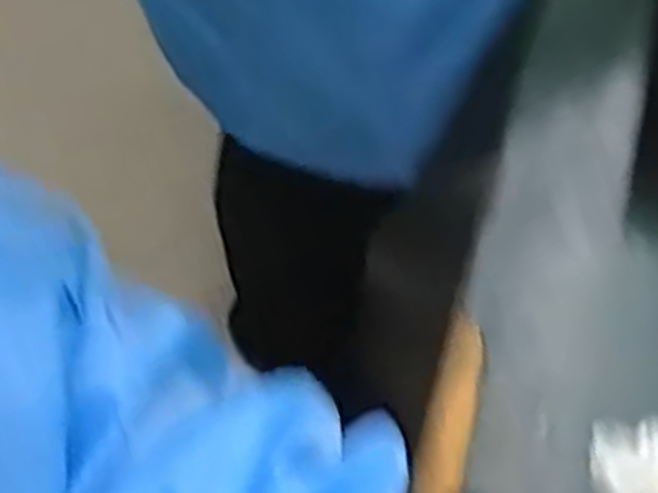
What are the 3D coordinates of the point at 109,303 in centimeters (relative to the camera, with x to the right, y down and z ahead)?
(-6.6, 1.7, 31.9)

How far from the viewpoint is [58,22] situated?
4.213 ft

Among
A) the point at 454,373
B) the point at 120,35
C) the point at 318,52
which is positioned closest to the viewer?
the point at 454,373

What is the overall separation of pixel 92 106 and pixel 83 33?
0.09 m

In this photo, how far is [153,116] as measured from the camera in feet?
4.24

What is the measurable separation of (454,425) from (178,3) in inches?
13.60

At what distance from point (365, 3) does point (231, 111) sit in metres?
0.17

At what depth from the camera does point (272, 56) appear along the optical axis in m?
0.62

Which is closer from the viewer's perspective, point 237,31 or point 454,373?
point 454,373

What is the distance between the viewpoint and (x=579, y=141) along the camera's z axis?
519mm

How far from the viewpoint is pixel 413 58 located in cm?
58.8

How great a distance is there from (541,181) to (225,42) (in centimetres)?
22.5

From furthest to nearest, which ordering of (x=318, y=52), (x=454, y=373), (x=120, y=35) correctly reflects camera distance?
1. (x=120, y=35)
2. (x=318, y=52)
3. (x=454, y=373)

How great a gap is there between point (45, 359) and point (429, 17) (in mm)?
346

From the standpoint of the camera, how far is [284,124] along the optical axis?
686 mm

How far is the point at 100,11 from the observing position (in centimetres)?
127.4

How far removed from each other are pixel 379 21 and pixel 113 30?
0.78m

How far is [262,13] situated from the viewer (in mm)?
599

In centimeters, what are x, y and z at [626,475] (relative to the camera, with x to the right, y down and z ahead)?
(11.8, 9.1, 41.6)

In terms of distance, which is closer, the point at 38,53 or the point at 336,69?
the point at 336,69

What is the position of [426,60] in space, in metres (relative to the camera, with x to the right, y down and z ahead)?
(0.055, -0.104, 0.590)

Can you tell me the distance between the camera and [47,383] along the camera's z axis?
0.28 m
